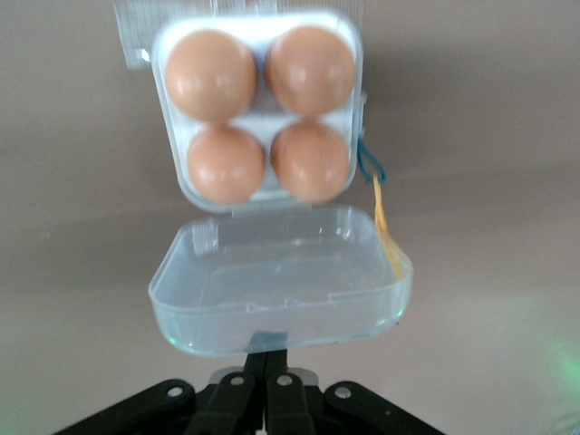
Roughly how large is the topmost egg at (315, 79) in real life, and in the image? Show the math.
True span ≈ 4.2 cm
Edge pixels: (291, 30), (331, 110)
Span in pixels = √((331 - 291)² + (110 - 30)²) = 89 px
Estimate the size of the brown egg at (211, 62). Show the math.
True span ≈ 4.2 cm
Edge pixels: (211, 30), (211, 121)
Span in pixels = 121 - 30 = 91 px
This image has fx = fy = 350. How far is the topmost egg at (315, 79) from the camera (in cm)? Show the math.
Depth = focal length · true span / span in pixels = 350 · 4.2 / 89 = 16.5 cm
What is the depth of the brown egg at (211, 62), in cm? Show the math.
Depth = focal length · true span / span in pixels = 350 · 4.2 / 91 = 16.2 cm
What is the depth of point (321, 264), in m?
0.22
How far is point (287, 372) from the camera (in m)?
0.12
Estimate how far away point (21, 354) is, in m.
0.30
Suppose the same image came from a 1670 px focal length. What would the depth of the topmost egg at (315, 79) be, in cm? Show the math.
Depth = focal length · true span / span in pixels = 1670 · 4.2 / 89 = 78.8 cm
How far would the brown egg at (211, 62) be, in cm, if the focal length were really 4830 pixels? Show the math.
Depth = focal length · true span / span in pixels = 4830 · 4.2 / 91 = 222.9 cm
